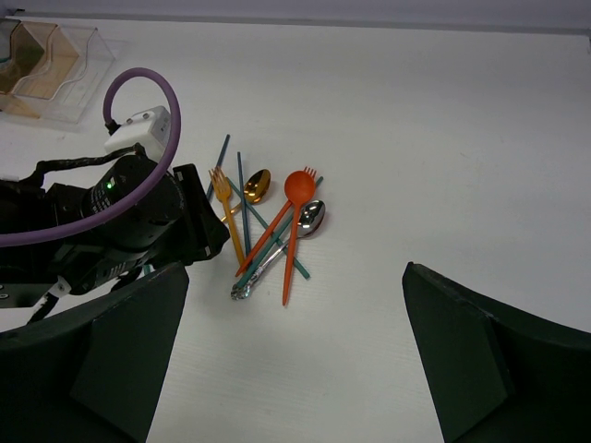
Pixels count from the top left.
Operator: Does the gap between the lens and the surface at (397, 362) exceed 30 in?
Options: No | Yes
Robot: No
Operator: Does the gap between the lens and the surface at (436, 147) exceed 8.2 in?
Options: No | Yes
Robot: Yes
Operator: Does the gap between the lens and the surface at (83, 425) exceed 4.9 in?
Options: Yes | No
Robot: No
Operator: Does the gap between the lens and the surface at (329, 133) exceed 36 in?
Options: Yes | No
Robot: No
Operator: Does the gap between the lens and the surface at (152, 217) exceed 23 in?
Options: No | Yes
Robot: No
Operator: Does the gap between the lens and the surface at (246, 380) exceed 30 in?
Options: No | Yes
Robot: No
